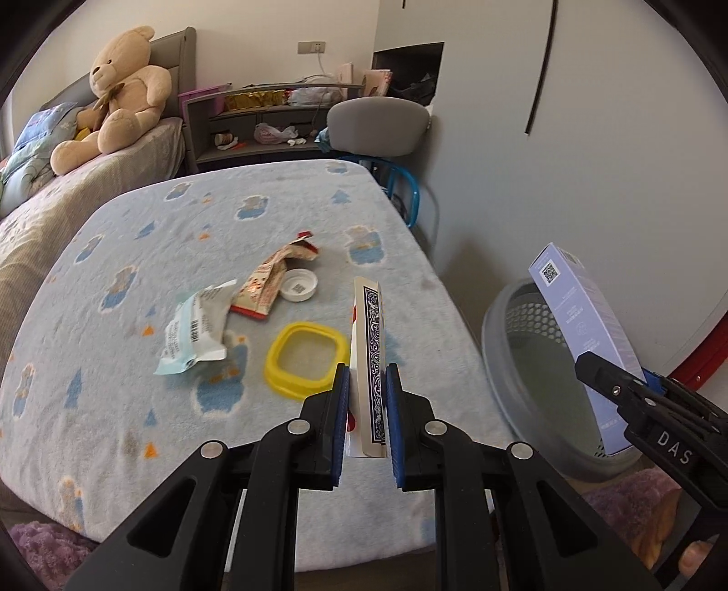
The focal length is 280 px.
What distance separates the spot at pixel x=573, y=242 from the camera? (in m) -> Approx. 0.410 metres.
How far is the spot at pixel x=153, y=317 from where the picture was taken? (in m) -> Approx. 0.244 metres.
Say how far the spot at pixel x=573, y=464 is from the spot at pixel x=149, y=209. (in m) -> Approx. 0.722 metres.
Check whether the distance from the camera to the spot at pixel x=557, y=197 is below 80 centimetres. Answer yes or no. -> Yes.
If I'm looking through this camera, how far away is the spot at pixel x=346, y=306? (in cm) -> Approx. 28.3 centimetres.
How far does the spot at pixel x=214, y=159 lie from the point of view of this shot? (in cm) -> Approx. 100.9 centimetres.
